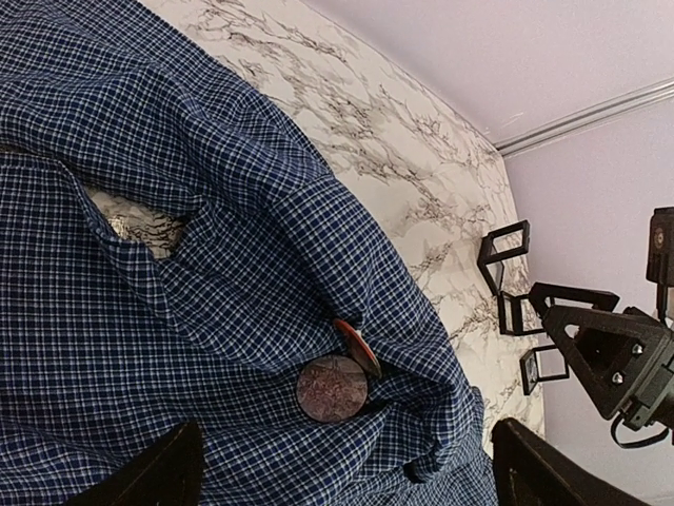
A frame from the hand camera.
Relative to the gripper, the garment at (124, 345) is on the left.
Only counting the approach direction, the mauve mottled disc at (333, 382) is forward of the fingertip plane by 9 cm.
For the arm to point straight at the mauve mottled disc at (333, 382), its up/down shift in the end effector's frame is 7 cm down.
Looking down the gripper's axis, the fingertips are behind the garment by 6 cm.
